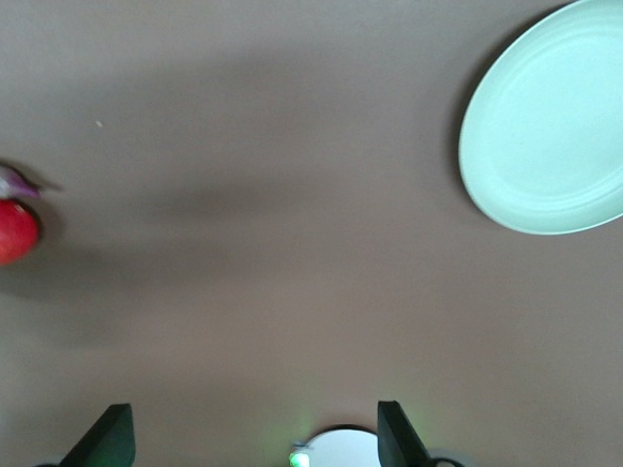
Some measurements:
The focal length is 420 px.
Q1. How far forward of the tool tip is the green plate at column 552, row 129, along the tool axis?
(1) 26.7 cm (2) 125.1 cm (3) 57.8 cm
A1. (1)

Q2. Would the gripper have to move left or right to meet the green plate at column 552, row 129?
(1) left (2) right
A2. (2)

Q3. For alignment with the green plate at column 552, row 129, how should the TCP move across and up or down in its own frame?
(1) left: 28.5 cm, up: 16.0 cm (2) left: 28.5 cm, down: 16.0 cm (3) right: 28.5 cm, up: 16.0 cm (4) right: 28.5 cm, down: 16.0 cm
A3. (3)

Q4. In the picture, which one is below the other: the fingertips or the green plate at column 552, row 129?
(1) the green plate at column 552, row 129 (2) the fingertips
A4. (2)

